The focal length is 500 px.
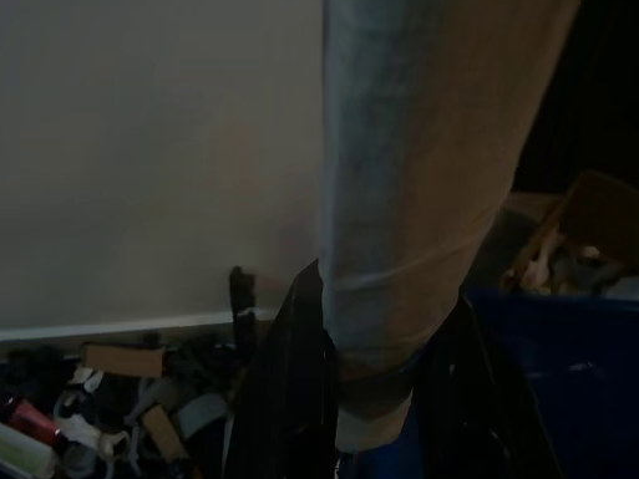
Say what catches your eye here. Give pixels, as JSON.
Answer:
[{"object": "pale broom stick", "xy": [426, 151]}]

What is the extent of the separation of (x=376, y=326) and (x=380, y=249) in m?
0.013

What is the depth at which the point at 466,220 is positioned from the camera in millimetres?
61

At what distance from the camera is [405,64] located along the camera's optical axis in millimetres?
61

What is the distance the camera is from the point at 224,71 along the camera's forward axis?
359 millimetres

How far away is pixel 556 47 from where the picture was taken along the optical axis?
0.212 ft

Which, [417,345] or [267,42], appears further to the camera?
[267,42]

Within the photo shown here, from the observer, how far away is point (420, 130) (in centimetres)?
6.6

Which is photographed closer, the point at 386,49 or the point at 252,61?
the point at 386,49

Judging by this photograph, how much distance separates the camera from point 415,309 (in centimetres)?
6.6

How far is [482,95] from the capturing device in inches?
2.55

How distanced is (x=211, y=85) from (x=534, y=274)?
54.2 cm

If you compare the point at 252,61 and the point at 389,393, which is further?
the point at 252,61

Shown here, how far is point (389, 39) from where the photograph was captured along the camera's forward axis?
6.0 centimetres

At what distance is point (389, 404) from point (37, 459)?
67.5 cm

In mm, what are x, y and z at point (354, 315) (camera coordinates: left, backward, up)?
(-5, -67, -10)

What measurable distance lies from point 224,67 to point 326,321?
0.324 metres

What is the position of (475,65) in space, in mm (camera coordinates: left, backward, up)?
(-20, -62, 22)
